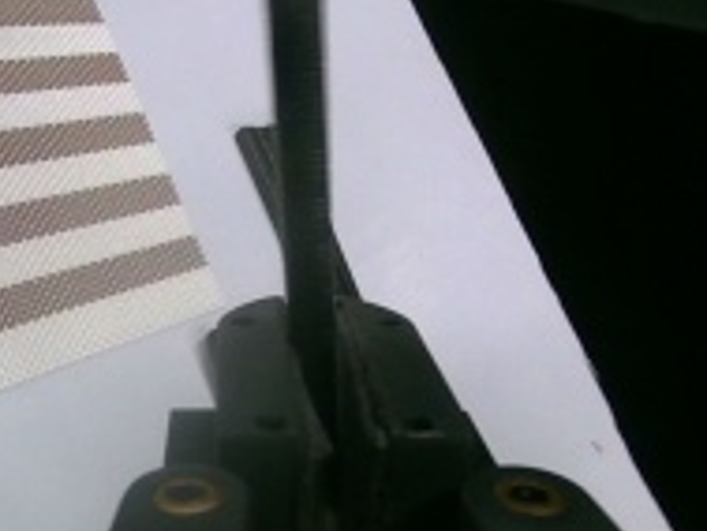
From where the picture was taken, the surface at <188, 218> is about 267 mm away.
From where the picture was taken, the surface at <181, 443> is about 84 mm away.
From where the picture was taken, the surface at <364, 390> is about 87 mm away.
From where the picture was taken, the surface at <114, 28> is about 274 mm away.
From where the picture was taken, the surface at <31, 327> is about 212 mm away.
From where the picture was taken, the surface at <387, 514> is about 78 mm away.
